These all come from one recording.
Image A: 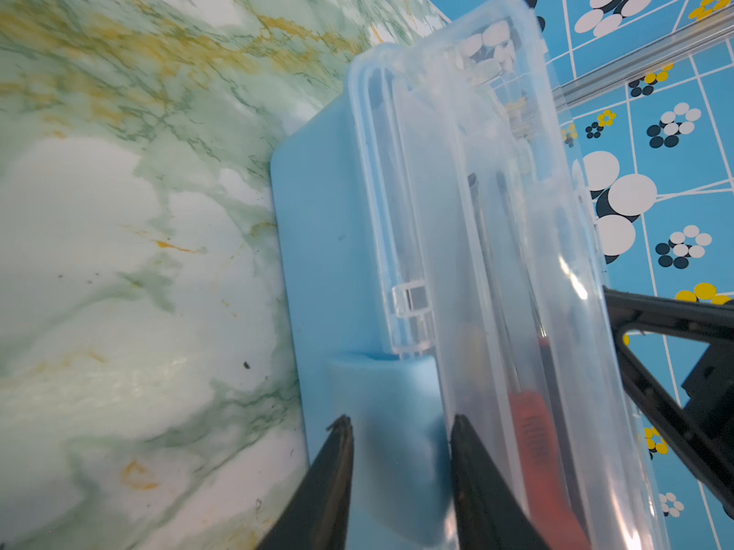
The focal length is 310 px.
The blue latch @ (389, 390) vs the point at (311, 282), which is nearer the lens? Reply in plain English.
Of the blue latch @ (389, 390) and the point at (311, 282), the one in front from the camera's view is the blue latch @ (389, 390).
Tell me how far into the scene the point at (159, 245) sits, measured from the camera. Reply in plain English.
The point at (159, 245) lies at roughly 12.3 cm from the camera.
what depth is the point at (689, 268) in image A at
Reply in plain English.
The estimated depth of the point at (689, 268) in image A from the camera is 48.6 cm.
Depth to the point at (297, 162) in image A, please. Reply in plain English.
The camera's distance to the point at (297, 162) in image A comes out to 14.1 cm.
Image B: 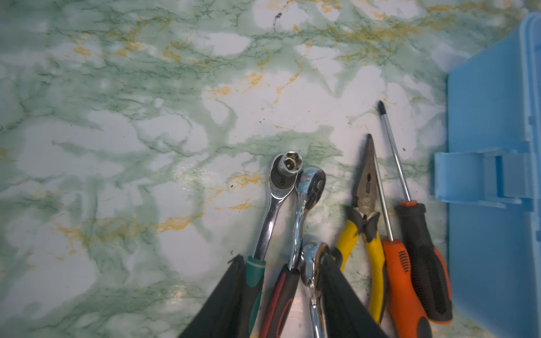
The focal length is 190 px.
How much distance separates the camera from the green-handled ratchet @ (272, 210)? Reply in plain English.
Along the camera's viewing axis, the green-handled ratchet @ (272, 210) is 16.6 cm out.
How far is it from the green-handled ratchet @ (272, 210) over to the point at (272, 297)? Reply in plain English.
The distance of the green-handled ratchet @ (272, 210) from the point at (272, 297) is about 6.4 cm.
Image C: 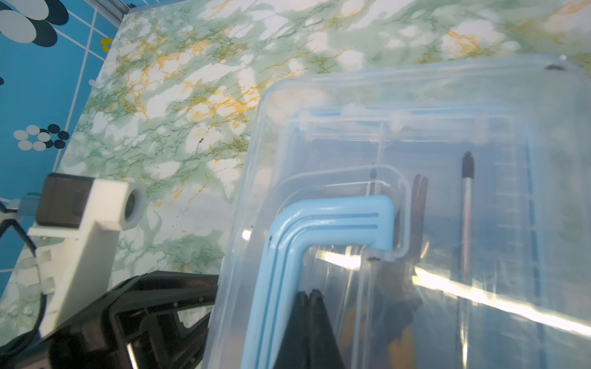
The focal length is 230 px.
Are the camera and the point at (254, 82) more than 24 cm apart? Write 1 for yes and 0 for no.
1
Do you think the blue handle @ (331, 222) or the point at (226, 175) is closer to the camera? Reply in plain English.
In this photo, of the blue handle @ (331, 222) and the point at (226, 175), the one closer to the camera is the blue handle @ (331, 222).
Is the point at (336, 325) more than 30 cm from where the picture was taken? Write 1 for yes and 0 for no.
0
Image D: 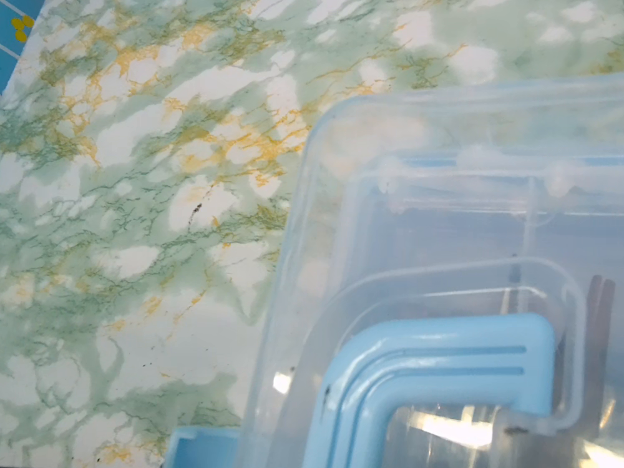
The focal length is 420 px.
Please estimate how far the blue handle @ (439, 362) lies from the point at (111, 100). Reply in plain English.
The Euclidean distance from the blue handle @ (439, 362) to the point at (111, 100) measures 42.3 cm.
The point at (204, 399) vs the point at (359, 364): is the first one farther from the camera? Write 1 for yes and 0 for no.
1
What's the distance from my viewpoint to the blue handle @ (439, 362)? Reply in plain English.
The estimated depth of the blue handle @ (439, 362) from the camera is 9.1 cm.
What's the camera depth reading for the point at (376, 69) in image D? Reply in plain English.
The point at (376, 69) in image D appears at a camera distance of 29.5 cm.
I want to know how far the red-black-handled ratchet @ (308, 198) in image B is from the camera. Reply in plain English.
The red-black-handled ratchet @ (308, 198) in image B has a depth from the camera of 16.3 cm.
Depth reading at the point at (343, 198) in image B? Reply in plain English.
From where the picture was taken, the point at (343, 198) in image B is about 18.9 cm away.
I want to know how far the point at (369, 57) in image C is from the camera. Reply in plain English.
The camera sees the point at (369, 57) in image C at a depth of 24.7 cm.
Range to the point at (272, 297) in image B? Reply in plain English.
The distance between the lens and the point at (272, 297) in image B is 15.2 cm.
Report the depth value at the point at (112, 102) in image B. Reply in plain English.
From the lens, the point at (112, 102) in image B is about 16.3 cm away.
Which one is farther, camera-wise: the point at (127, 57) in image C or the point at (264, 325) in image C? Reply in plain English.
Of the two, the point at (127, 57) in image C and the point at (264, 325) in image C, the farther is the point at (127, 57) in image C.
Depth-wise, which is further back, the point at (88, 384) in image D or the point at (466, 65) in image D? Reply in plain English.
Of the two, the point at (88, 384) in image D and the point at (466, 65) in image D, the farther is the point at (88, 384) in image D.
